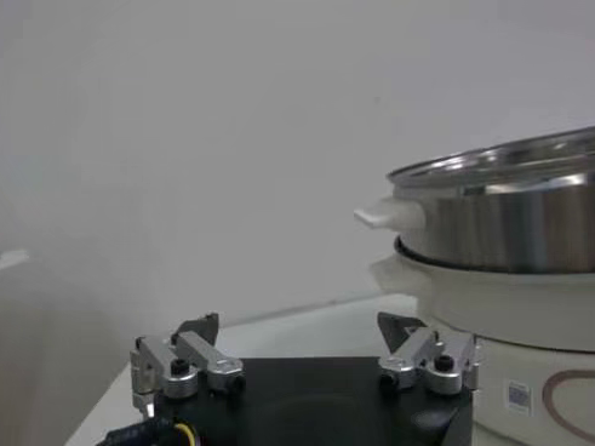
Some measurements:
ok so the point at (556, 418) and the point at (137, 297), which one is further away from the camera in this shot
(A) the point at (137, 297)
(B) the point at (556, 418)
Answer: (A) the point at (137, 297)
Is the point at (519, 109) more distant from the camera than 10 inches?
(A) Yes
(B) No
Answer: (A) Yes
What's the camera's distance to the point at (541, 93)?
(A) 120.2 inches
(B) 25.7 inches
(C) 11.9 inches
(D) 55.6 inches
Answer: (B) 25.7 inches
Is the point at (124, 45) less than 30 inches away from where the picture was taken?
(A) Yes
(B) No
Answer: (A) Yes
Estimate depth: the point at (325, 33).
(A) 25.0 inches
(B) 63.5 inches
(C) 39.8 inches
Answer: (A) 25.0 inches
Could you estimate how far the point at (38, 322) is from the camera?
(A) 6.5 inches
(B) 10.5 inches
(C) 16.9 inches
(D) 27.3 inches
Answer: (D) 27.3 inches
